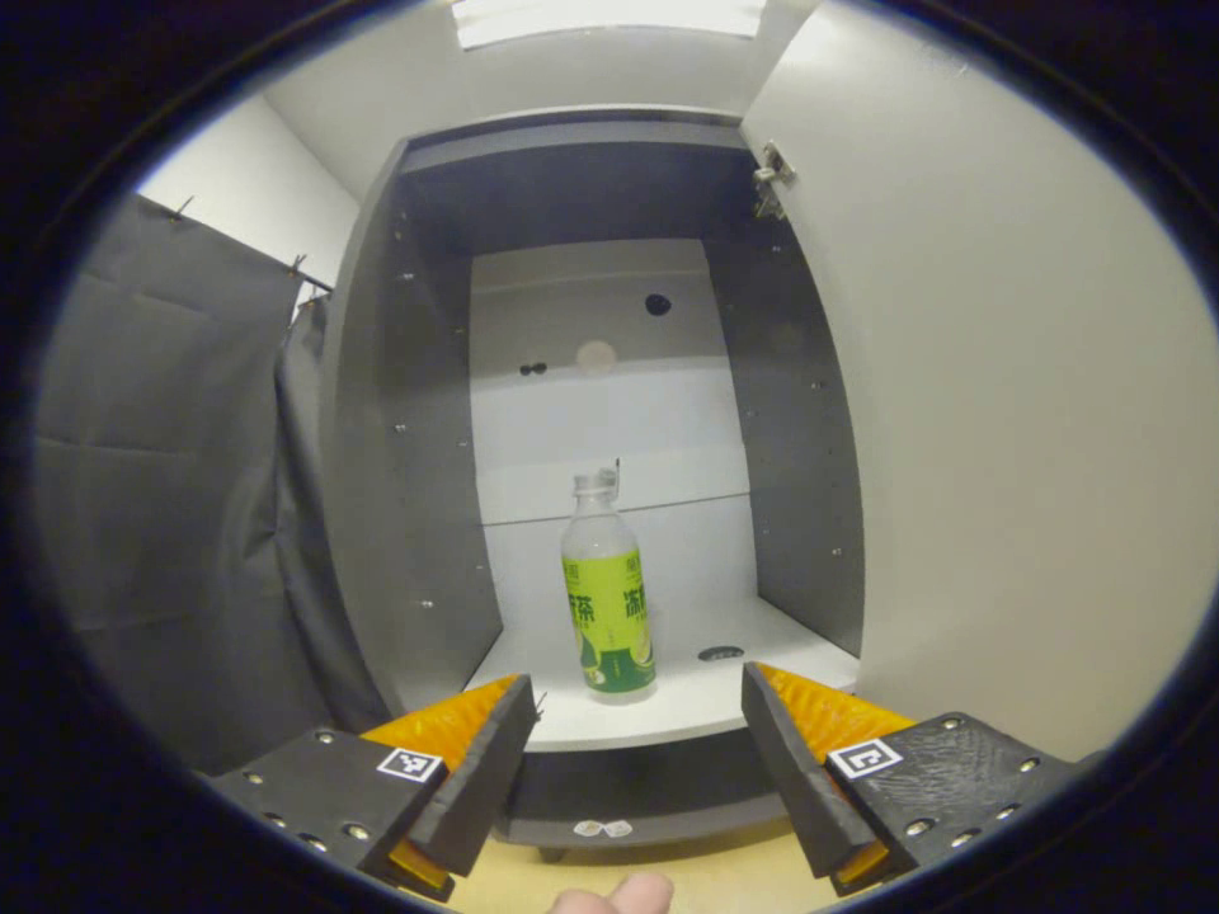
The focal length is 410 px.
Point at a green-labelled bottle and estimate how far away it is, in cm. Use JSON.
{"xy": [607, 589], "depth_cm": 29.9}
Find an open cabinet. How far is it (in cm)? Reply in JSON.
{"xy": [426, 419], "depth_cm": 36.9}
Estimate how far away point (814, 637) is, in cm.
36.7
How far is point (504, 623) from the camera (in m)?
0.50
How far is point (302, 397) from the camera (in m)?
0.80
